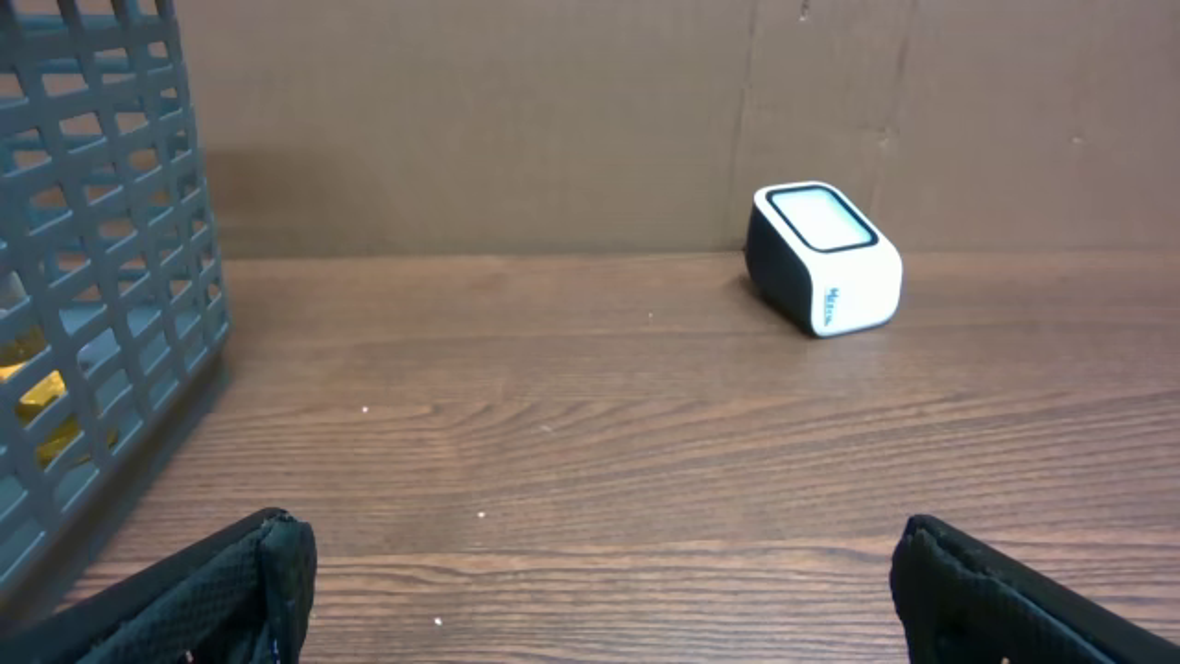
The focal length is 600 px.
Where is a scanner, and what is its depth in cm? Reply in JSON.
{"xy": [825, 259], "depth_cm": 45.9}
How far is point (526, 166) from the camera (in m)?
0.594
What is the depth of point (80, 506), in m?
0.267
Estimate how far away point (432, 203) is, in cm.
61.0
